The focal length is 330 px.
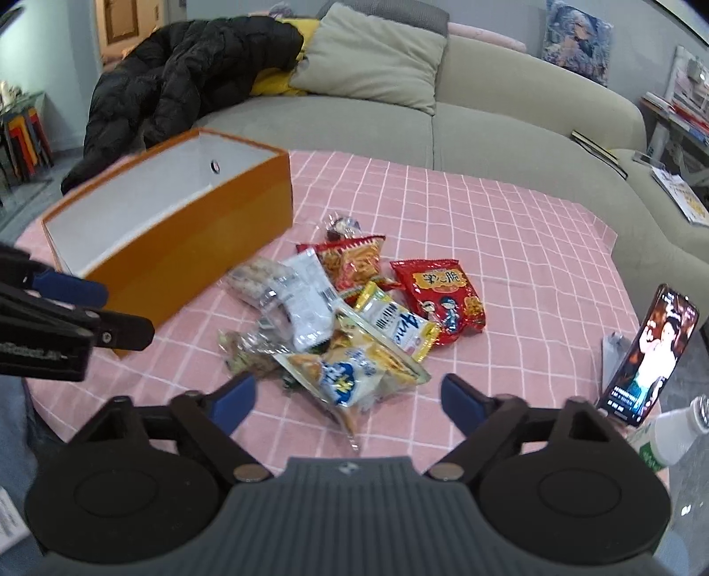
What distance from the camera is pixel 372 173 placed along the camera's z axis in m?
0.57

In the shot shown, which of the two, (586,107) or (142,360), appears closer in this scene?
(142,360)

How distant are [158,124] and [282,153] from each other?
49.9 centimetres

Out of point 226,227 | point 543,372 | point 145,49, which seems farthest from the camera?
point 145,49

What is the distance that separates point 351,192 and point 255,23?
2.230ft

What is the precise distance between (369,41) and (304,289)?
0.93 meters

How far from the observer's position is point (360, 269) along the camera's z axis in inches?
13.41

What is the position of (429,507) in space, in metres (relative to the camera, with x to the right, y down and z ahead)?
(0.013, 0.034, 0.046)

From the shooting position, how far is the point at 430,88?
2.815 ft

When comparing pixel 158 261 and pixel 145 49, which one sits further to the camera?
pixel 145 49

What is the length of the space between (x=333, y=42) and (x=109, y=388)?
105.3 centimetres

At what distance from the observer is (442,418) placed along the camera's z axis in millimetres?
279

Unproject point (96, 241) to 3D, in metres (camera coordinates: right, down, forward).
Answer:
(-0.376, -0.087, 0.383)

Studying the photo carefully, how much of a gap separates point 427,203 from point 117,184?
1.573ft

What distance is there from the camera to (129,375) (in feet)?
0.93

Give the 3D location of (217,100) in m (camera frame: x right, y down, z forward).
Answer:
(-0.386, -0.581, 0.790)

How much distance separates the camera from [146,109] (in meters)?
0.64

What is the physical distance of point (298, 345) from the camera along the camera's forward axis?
0.30m

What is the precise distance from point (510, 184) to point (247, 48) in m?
0.77

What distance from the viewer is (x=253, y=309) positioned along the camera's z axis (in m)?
0.35

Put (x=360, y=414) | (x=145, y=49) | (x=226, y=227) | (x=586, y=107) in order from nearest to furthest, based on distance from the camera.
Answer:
(x=360, y=414) → (x=226, y=227) → (x=145, y=49) → (x=586, y=107)

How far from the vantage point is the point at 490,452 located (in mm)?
63

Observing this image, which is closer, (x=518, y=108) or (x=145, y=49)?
(x=145, y=49)
